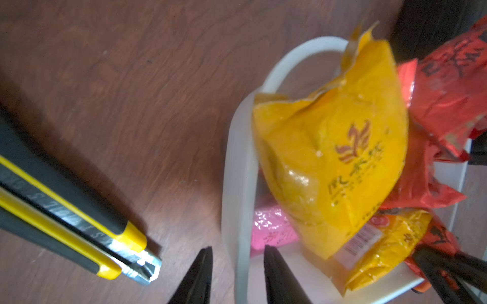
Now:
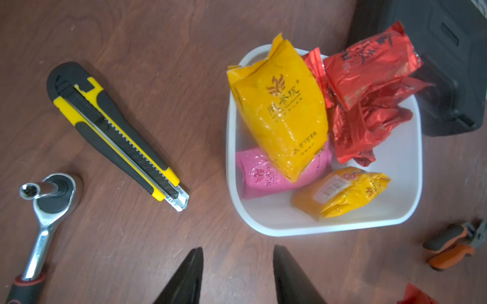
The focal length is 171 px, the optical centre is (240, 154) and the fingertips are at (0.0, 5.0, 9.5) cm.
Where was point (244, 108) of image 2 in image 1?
[281, 181]
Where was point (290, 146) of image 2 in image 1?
[344, 229]
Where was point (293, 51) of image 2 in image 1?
[389, 67]
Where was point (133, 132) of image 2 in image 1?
[58, 175]
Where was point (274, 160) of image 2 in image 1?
[310, 245]
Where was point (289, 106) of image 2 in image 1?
[363, 176]
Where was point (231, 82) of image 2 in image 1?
[260, 130]
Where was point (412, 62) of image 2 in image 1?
out of view
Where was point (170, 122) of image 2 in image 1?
[131, 145]
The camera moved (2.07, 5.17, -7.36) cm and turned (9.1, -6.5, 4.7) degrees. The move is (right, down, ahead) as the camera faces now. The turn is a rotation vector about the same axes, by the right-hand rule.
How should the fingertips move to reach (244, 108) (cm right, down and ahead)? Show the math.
Same point in image 1: (281, 181)
Lens distortion: small
Corrected for the turn = (281, 181) rotated by (-9.1, 6.5, -4.7) degrees = (308, 207)
Shift in y = 207 - 108 = 99 px
Pixels from centre = 207 - 154 = 53 px
Depth = (focal length × move down - pixels from centre × move ahead) / shift = (171 × 5.17 - 53 × (-7.36)) / 99 = (884.07 - (-390.08)) / 99 = 1274.15 / 99 = 12.9 cm
Right of the camera = (x - centre x) × depth / focal length = (244 - 240) × 12.9 / 171 = 0.3 cm
Down from the camera = (y - centre y) × depth / focal length = (108 - 154) × 12.9 / 171 = -3.5 cm
From the fingertips = (right, down, depth) - fingertips = (0.3, -3.5, 12.9) - (0.0, 5.0, 9.5) = (0.3, -8.5, 3.4) cm
If I closed now, would that point be between the fingertips? no
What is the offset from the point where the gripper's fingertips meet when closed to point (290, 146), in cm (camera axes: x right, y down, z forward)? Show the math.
Same point in image 1: (344, 229)
Lens distortion: small
Corrected for the turn = (344, 229) rotated by (-9.1, 6.5, -4.7) degrees = (392, 261)
Shift in y = 261 - 146 = 115 px
Pixels from centre = 261 - 154 = 107 px
Depth = (focal length × move down - pixels from centre × move ahead) / shift = (171 × 5.17 - 107 × (-7.36)) / 115 = (884.07 - (-787.52)) / 115 = 1671.59 / 115 = 14.5 cm
Right of the camera = (x - centre x) × depth / focal length = (290 - 240) × 14.5 / 171 = 4.2 cm
Down from the camera = (y - centre y) × depth / focal length = (146 - 154) × 14.5 / 171 = -0.7 cm
From the fingertips = (right, down, depth) - fingertips = (4.2, -0.7, 14.5) - (0.0, 5.0, 9.5) = (4.2, -5.7, 5.0) cm
If I closed now, would that point be between the fingertips? no
